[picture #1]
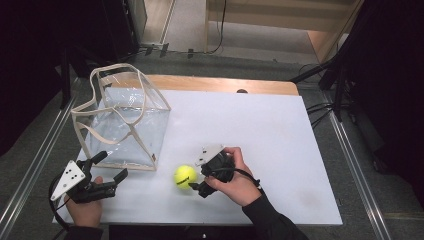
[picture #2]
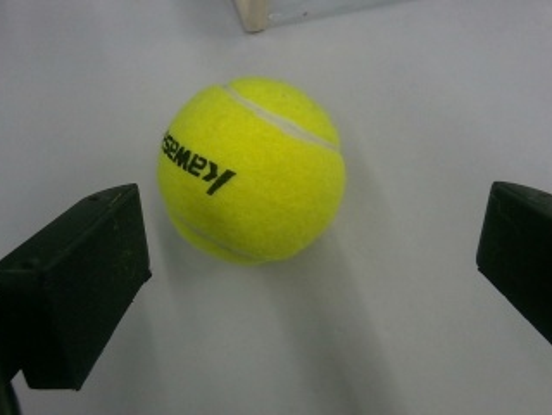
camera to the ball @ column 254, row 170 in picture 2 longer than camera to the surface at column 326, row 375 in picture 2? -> nope
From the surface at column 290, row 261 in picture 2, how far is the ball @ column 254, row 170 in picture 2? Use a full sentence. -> The real-world distance between the surface at column 290, row 261 in picture 2 and the ball @ column 254, row 170 in picture 2 is approximately 2.5 inches.
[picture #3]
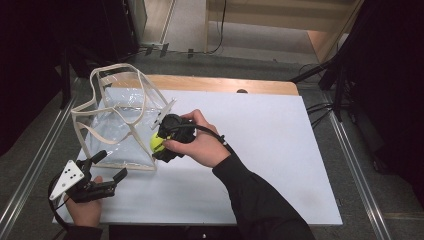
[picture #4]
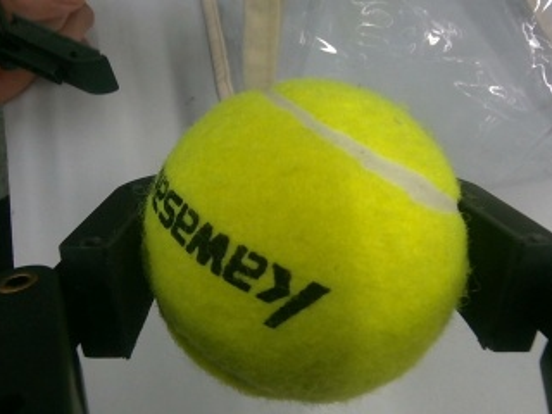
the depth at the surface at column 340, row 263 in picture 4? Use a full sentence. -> From where the picture was taken, the surface at column 340, row 263 in picture 4 is about 2.4 inches away.
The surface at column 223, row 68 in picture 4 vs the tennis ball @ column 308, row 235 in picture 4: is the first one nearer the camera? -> nope
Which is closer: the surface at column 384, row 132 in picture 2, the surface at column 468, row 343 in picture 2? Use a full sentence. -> Of the two, the surface at column 384, row 132 in picture 2 and the surface at column 468, row 343 in picture 2, the one nearest the camera is the surface at column 468, row 343 in picture 2.
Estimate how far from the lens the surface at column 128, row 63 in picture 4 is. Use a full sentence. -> The camera's distance to the surface at column 128, row 63 in picture 4 comes out to 10.9 inches.
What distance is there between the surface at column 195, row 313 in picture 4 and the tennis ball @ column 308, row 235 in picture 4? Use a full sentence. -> The distance of the surface at column 195, row 313 in picture 4 from the tennis ball @ column 308, row 235 in picture 4 is about 1.0 inches.
